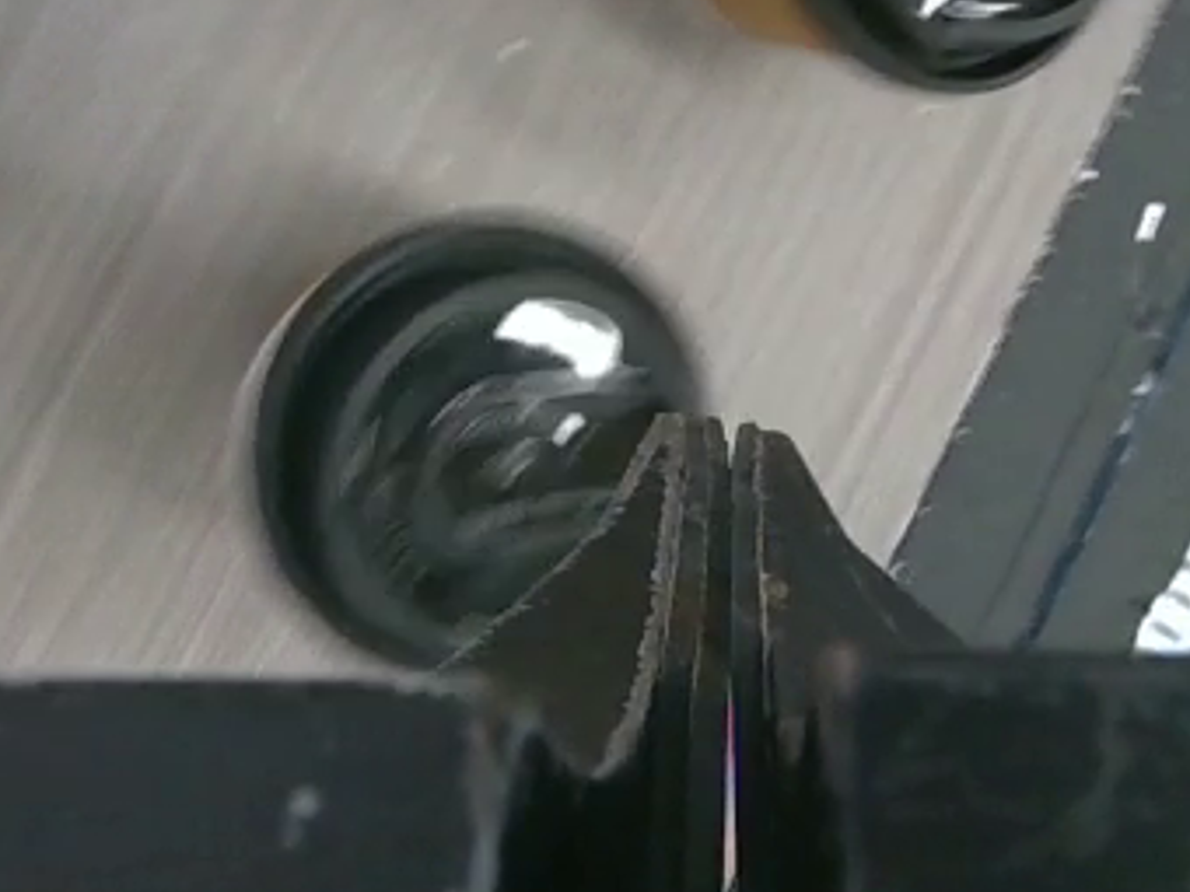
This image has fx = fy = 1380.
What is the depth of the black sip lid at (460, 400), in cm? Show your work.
Real size ≈ 7.8 cm
Edges: (289, 573), (603, 258)
Apparent size = √((603 − 289)² + (573 − 258)²) = 445 px
Depth = focal length × real size ÷ apparent size = 1380 × 7.8 ÷ 445 = 24.2 cm
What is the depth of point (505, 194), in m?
0.350
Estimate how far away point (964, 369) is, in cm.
41.7
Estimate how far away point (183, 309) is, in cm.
32.0
